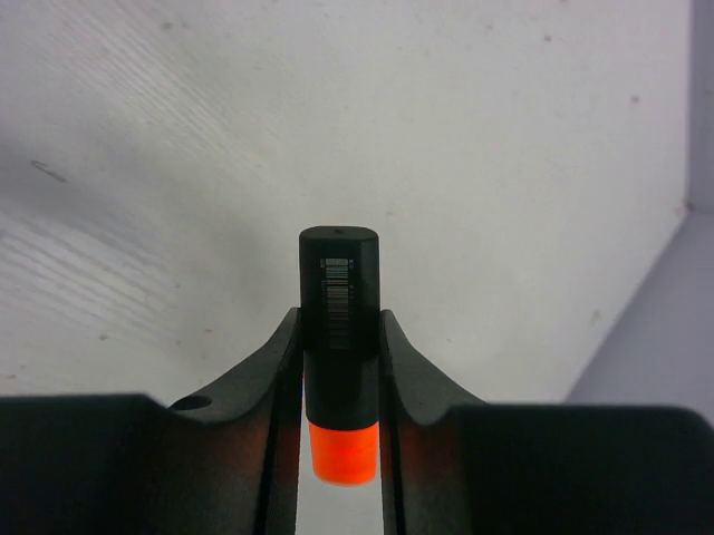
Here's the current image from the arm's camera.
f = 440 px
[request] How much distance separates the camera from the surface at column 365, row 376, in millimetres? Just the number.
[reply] 151
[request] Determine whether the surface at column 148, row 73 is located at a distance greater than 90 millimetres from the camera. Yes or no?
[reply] Yes.
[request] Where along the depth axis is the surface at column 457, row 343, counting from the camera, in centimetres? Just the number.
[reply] 40.7
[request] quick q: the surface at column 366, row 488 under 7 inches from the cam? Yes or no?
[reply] No.
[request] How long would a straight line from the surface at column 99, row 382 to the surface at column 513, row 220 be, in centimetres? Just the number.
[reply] 33.3
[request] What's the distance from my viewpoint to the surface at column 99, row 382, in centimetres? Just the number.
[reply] 20.8
